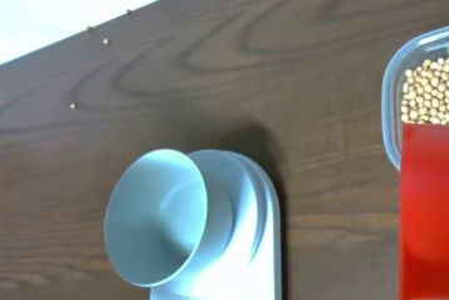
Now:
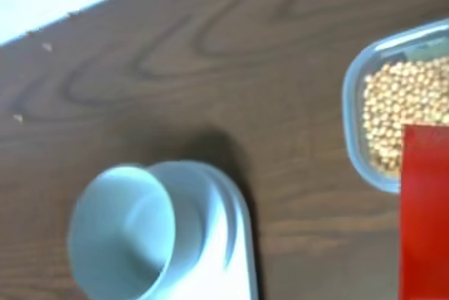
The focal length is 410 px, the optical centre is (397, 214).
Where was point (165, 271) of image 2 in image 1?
[193, 254]
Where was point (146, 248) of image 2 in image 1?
[177, 233]
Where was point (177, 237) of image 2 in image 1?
[208, 222]
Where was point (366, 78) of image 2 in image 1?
[406, 72]
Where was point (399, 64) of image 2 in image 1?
[440, 60]
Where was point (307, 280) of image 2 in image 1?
[332, 275]
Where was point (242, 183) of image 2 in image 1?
[275, 175]
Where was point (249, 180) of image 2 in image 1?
[282, 173]
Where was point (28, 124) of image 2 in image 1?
[80, 112]
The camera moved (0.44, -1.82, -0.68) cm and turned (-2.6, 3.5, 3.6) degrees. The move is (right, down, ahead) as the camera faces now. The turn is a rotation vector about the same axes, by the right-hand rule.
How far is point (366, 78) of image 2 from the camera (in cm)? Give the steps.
In image 1: (406, 72)
Lens distortion: small
Corrected for the turn = (406, 72) rotated by (2.6, -3.5, -3.6) degrees = (371, 51)
Shift in y = 51 − 78 = -27 px
Pixels from centre = 51 − 214 = -163 px
Depth = (focal length × move down − pixels from centre × move ahead) ÷ shift = (410 × (-1.82) − (-163) × (-0.68)) ÷ (-27) = (-746.2 − 110.84) ÷ (-27) = -857.04 ÷ (-27) = 31.7 cm
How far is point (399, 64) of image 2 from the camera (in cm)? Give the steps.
In image 1: (440, 60)
Lens distortion: small
Corrected for the turn = (440, 60) rotated by (2.6, -3.5, -3.6) degrees = (405, 37)
Shift in y = 37 − 64 = -27 px
Pixels from centre = 37 − 214 = -177 px
Depth = (focal length × move down − pixels from centre × move ahead) ÷ shift = (410 × (-1.82) − (-177) × (-0.68)) ÷ (-27) = (-746.2 − 120.36) ÷ (-27) = -866.56 ÷ (-27) = 32.1 cm
